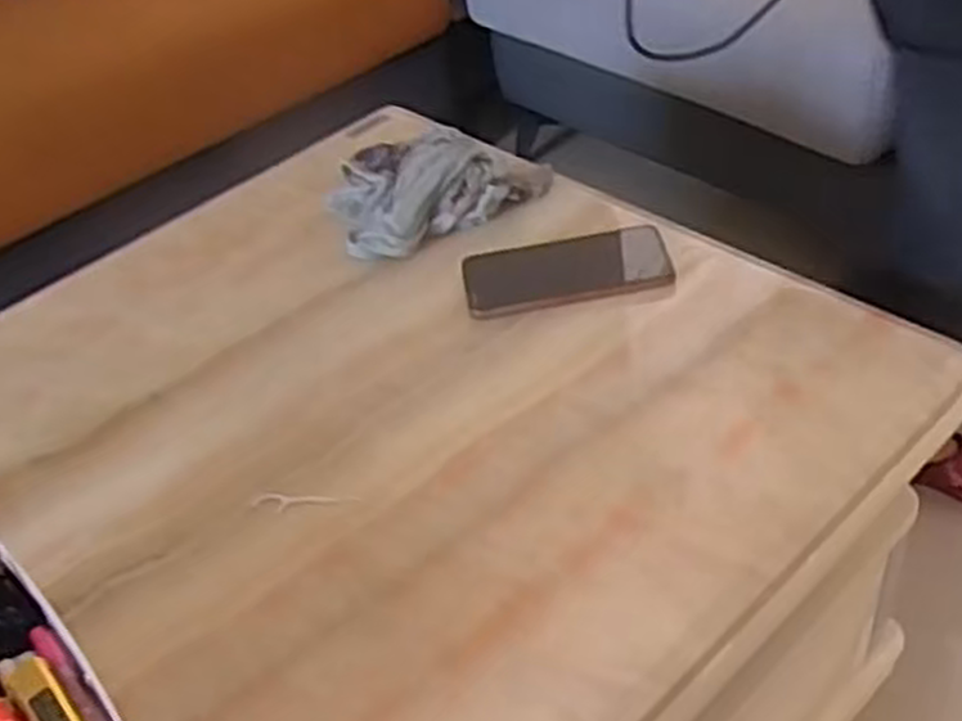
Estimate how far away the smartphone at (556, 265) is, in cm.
80.3
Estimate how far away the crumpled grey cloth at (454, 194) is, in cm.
88.7
